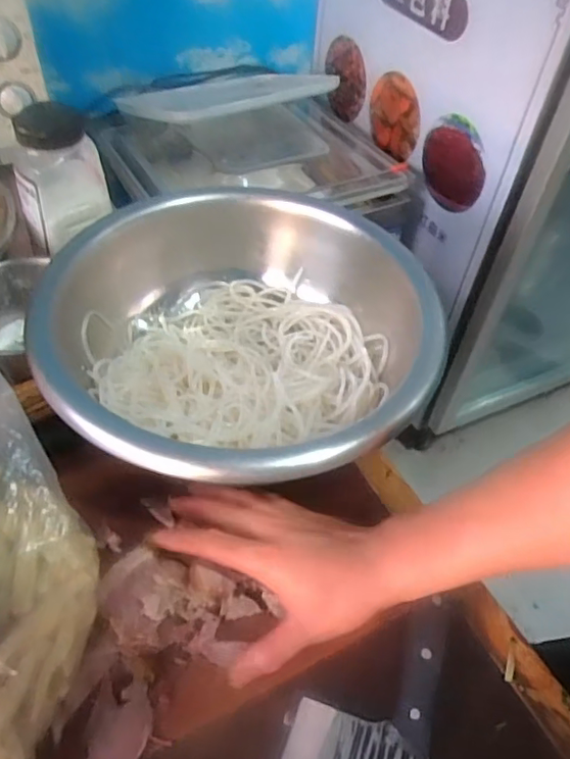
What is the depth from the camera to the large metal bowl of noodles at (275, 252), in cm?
54.5
